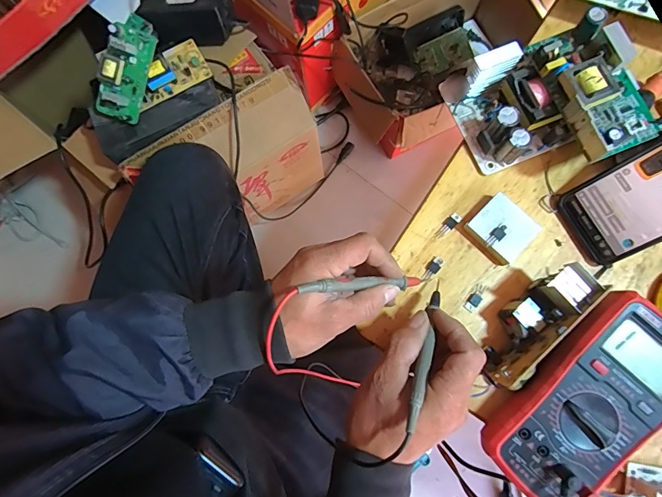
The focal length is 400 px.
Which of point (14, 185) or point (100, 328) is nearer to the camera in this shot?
point (100, 328)

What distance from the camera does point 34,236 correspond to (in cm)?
99.1

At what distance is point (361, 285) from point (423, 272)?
0.089 m

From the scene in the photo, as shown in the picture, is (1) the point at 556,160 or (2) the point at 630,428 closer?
(2) the point at 630,428

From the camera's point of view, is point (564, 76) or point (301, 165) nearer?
point (564, 76)

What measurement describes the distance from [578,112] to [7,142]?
851mm

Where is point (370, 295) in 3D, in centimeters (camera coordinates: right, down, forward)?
(3.2, 3.8, 32.7)

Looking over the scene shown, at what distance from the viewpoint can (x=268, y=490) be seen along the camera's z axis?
0.414 meters

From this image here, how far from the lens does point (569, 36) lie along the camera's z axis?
0.371 m

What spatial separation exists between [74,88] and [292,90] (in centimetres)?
62.2

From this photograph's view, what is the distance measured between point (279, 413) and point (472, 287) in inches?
12.27

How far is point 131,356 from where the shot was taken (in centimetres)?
30.2

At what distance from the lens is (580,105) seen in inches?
13.35

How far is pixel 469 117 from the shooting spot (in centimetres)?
41.5

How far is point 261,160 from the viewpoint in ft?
2.330

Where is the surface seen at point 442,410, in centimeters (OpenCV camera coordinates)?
(8.1, 11.7, 29.1)

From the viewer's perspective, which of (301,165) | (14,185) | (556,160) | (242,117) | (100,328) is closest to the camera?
(100,328)

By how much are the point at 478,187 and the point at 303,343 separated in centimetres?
23.4

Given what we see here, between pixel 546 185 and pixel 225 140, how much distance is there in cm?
47.4

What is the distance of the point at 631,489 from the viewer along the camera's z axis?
13.36 inches

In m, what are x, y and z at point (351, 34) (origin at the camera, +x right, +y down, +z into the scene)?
(0.044, -0.450, 0.852)

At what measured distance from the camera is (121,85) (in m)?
0.601

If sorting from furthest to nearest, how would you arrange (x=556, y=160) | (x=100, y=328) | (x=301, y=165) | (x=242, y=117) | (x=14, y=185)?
1. (x=14, y=185)
2. (x=301, y=165)
3. (x=242, y=117)
4. (x=556, y=160)
5. (x=100, y=328)
